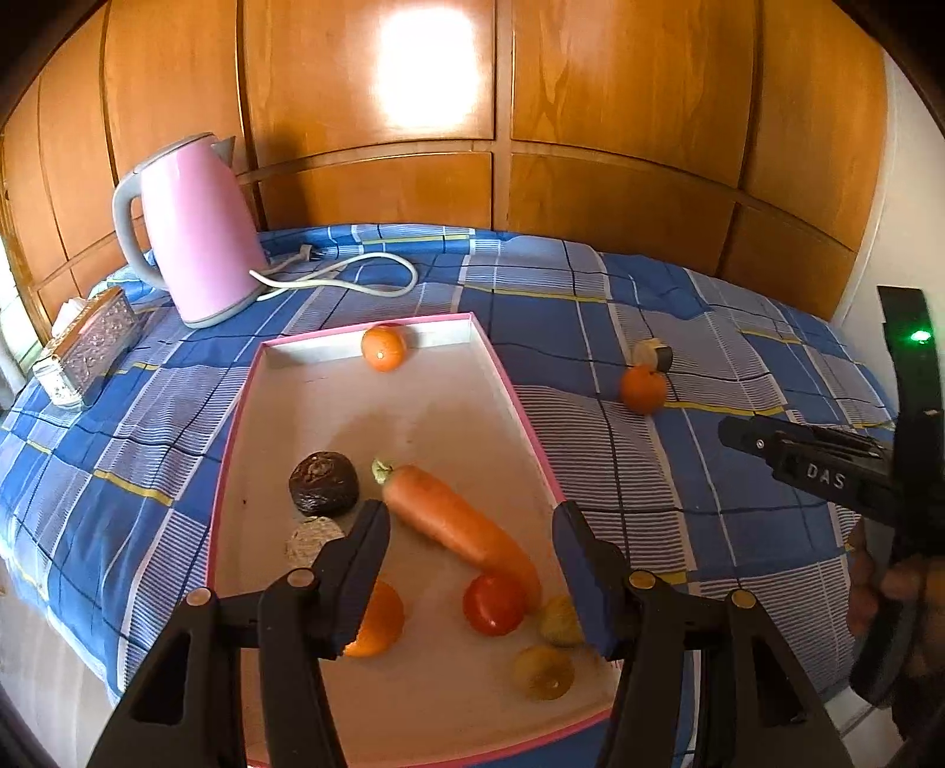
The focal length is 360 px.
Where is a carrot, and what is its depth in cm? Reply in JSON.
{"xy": [421, 500], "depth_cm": 18.0}
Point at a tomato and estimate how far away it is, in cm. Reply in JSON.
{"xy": [494, 601], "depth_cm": 14.7}
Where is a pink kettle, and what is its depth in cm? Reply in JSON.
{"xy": [201, 230], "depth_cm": 29.9}
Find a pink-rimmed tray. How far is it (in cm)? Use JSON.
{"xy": [437, 699], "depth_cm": 13.1}
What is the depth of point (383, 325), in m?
0.295
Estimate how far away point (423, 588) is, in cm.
17.3
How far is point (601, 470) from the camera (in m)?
0.231
